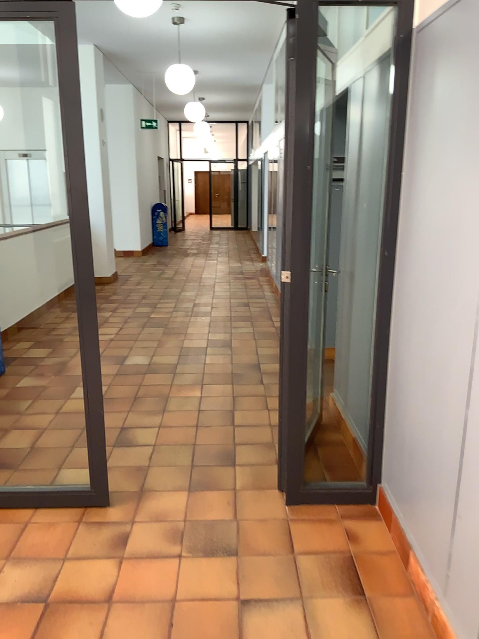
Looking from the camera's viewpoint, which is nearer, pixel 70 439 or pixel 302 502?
pixel 302 502

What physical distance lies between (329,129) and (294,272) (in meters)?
2.36

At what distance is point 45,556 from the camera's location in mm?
2297

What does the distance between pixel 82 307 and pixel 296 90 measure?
4.63 ft

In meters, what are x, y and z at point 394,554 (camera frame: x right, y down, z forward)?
(0.67, 1.04, 2.29)

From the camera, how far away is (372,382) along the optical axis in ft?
8.97

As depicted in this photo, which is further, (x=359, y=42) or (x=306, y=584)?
(x=359, y=42)

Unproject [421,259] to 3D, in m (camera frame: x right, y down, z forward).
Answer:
(0.71, -0.21, 2.06)

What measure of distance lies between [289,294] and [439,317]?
828 mm

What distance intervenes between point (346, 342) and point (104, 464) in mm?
1578

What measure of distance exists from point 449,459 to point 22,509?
2.02 meters

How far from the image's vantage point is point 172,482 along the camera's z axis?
287 cm

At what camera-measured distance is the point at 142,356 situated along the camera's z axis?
16.1ft

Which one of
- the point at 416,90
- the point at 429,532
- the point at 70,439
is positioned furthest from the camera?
the point at 70,439

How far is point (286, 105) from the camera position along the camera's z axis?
233cm

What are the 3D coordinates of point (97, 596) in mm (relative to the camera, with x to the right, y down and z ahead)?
(-551, 1108, 2072)

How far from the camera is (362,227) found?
9.57ft

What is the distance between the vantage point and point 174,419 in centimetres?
364

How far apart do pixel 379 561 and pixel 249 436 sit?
1282 millimetres

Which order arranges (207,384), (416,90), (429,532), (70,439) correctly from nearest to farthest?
(429,532) → (416,90) → (70,439) → (207,384)

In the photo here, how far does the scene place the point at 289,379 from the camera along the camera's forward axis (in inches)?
104

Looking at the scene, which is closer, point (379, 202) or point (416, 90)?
point (416, 90)

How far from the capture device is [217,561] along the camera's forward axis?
7.45ft
